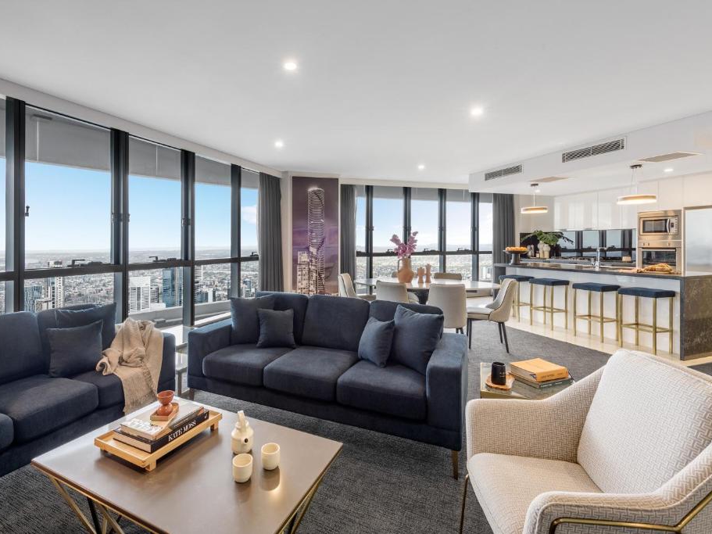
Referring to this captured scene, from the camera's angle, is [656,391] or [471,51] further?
[471,51]

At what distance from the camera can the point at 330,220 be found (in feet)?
23.0

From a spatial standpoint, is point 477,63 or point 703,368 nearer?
point 477,63

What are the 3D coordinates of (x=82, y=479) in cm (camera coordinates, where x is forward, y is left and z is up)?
(146, 108, -84)

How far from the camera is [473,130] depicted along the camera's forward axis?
14.5ft

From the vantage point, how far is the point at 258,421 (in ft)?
6.47

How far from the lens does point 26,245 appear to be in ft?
10.6

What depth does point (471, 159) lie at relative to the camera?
5.95m

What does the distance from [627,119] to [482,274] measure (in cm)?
530

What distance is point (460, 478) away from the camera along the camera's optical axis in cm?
218

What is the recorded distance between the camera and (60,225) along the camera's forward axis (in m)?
3.52

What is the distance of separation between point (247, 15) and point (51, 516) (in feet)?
9.24

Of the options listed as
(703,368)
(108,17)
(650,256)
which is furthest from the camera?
(650,256)

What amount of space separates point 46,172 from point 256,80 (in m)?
2.19

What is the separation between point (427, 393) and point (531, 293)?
4.69m

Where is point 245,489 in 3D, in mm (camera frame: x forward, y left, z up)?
(1448, 428, -860)

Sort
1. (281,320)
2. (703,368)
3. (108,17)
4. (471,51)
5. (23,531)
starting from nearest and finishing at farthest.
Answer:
(23,531), (108,17), (471,51), (281,320), (703,368)

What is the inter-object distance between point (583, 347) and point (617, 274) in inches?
47.1

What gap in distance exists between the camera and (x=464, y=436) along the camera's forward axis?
260cm

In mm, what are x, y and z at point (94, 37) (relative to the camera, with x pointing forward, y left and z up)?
(2352, 1670, 1458)

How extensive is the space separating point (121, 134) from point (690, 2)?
15.4ft

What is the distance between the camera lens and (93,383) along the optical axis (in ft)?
8.05

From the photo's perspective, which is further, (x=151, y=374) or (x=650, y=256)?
(x=650, y=256)
